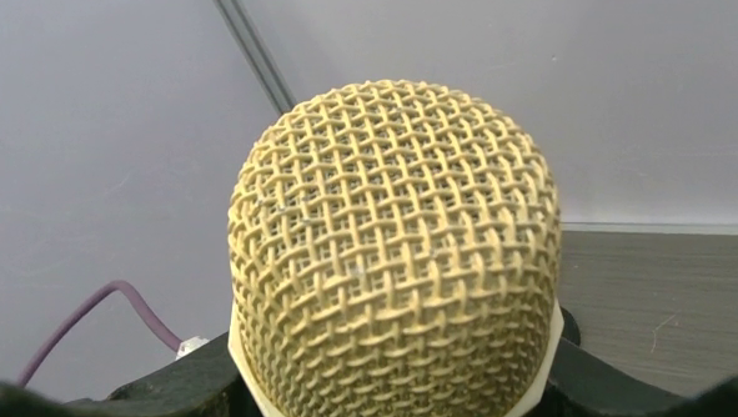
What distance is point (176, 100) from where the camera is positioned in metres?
0.821

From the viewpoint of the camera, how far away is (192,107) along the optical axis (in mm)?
839

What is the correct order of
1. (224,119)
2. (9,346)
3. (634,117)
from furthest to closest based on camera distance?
1. (224,119)
2. (9,346)
3. (634,117)

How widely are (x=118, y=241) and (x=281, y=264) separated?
77.3 centimetres

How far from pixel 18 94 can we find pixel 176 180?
8.57 inches

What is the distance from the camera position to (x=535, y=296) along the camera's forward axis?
0.065 m

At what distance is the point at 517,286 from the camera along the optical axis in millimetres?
63

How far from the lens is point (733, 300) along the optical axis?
1.697ft

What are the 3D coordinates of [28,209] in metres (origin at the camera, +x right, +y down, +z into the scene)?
(-0.416, 0.002, 0.688)

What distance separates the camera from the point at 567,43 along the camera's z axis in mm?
610

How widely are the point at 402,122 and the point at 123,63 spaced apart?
795mm

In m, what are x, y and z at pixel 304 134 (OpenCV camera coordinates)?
(-0.009, -0.010, 0.075)

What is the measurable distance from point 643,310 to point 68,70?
75.6 centimetres

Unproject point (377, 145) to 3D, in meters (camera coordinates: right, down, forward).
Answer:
(0.001, -0.008, 0.071)

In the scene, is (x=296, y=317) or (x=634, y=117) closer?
(x=296, y=317)

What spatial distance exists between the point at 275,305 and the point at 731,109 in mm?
634

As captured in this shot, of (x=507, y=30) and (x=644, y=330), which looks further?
(x=507, y=30)

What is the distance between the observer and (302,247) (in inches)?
2.51

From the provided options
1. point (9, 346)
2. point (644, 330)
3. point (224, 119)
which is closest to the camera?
point (644, 330)

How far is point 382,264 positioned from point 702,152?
0.655 m

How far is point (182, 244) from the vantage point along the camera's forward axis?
826 mm

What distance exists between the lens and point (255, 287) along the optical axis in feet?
0.219

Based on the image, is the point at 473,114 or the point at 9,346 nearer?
the point at 473,114
